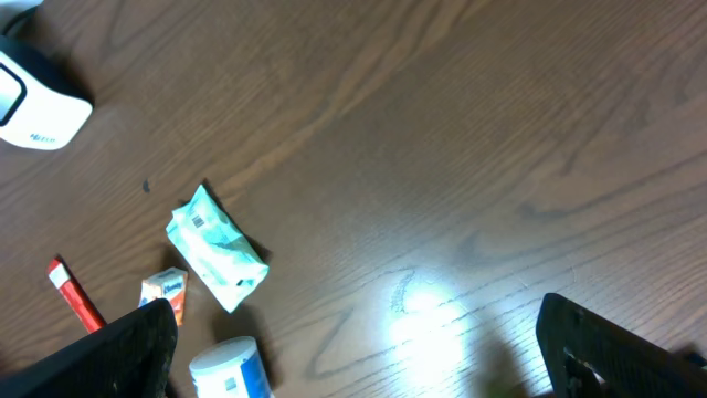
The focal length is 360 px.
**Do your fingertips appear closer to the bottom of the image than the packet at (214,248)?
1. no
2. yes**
2.

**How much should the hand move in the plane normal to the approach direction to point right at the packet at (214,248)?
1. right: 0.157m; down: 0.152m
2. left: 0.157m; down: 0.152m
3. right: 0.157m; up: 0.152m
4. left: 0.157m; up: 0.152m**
2.

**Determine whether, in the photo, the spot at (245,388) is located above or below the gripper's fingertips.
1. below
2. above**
1.

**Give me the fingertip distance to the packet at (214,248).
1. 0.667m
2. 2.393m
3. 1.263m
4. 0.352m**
4.

